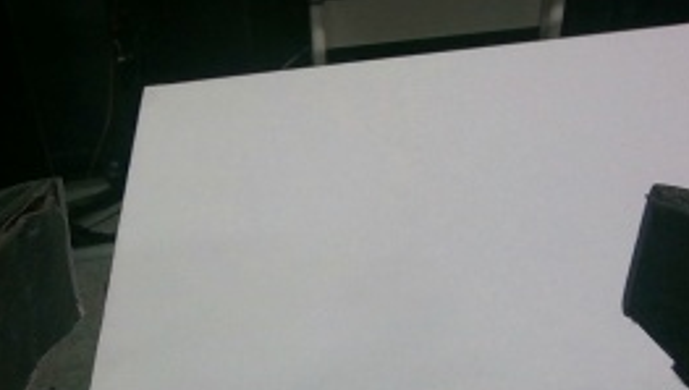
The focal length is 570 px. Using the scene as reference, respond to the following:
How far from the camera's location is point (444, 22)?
1.46 meters

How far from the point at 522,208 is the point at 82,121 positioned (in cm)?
131.8

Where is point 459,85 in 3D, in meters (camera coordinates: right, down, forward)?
(0.082, -0.080, 0.418)

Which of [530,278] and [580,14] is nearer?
[530,278]

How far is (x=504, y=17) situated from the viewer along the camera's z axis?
1465 mm

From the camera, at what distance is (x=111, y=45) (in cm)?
129.7

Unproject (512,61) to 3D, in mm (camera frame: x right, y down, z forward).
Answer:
(129, -105, 452)

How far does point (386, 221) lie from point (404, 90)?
15.8 centimetres

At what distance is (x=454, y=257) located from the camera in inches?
10.22

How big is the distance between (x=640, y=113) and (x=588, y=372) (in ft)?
0.75

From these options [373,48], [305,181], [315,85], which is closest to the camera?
[305,181]

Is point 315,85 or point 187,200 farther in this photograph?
point 315,85

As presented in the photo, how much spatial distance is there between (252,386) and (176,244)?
0.09 metres

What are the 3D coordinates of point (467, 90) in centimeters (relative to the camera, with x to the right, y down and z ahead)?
(8.7, -7.5, 41.2)

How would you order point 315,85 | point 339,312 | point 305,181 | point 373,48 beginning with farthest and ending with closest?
point 373,48
point 315,85
point 305,181
point 339,312

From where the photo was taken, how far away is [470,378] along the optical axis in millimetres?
204

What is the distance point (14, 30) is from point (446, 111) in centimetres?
105.0

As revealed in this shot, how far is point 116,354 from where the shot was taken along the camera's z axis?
21.0cm

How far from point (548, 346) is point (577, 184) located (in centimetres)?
11.9

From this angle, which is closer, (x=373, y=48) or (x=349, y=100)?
(x=349, y=100)

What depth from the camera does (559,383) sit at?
0.20 m

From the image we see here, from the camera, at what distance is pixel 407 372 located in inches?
8.09

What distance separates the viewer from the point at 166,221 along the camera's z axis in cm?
28.2
